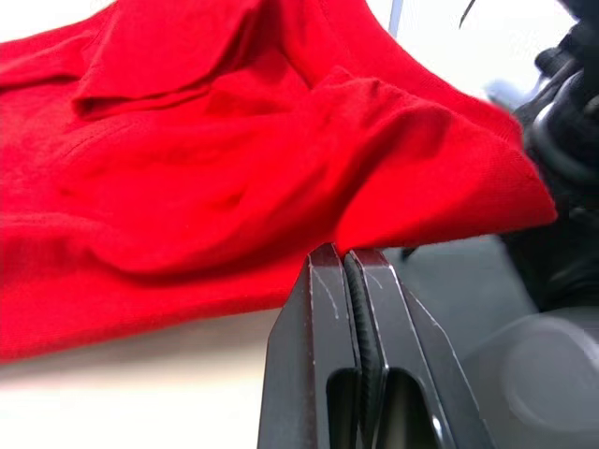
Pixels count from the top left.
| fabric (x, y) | x=309, y=168 |
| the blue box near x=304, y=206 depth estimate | Not in this picture |
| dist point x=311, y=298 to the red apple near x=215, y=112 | Not in frame |
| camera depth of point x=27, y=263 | 5.0 in |
